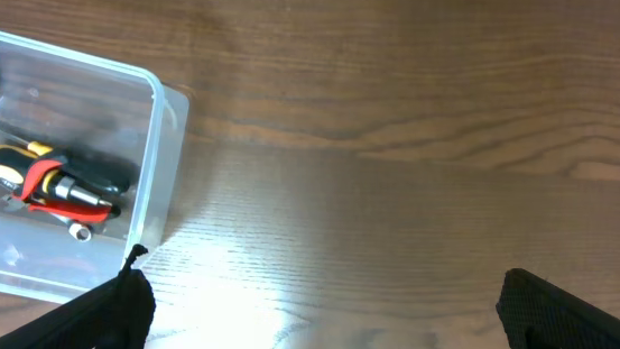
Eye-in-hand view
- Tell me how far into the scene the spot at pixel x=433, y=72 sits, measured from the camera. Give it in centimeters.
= 35.2
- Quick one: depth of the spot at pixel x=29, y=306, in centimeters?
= 38.8
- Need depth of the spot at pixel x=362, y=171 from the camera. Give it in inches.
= 14.4
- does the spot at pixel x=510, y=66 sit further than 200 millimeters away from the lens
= Yep.
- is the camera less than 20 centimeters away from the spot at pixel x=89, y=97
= Nope.
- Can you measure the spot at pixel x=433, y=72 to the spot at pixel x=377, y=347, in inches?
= 11.5
